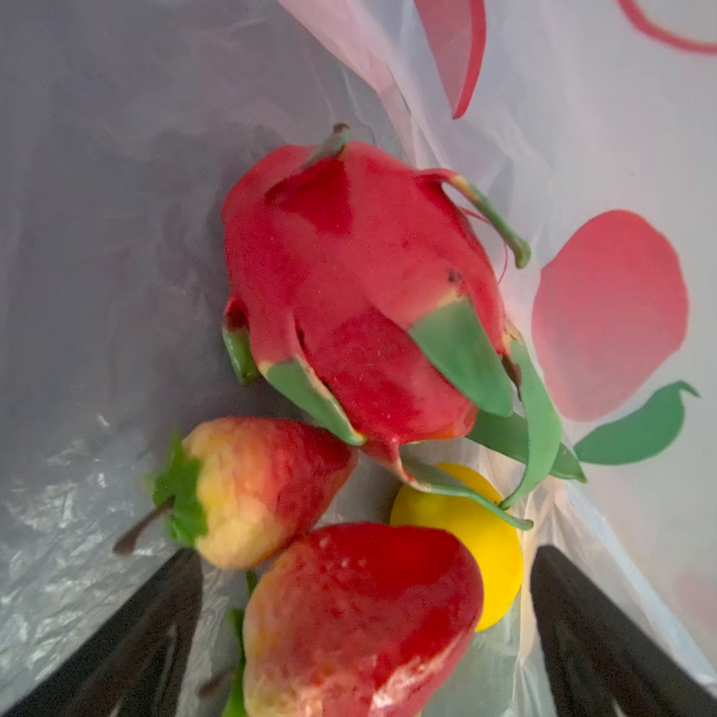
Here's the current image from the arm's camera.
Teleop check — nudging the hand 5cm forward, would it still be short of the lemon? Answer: Yes
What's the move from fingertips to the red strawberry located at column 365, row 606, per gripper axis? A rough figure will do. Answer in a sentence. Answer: The gripper-frame move from the fingertips to the red strawberry located at column 365, row 606 is 0cm to the right, 1cm down and 0cm forward.
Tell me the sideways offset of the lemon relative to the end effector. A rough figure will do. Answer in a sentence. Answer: Taken left-right from the claw, the lemon is located 4cm to the right.
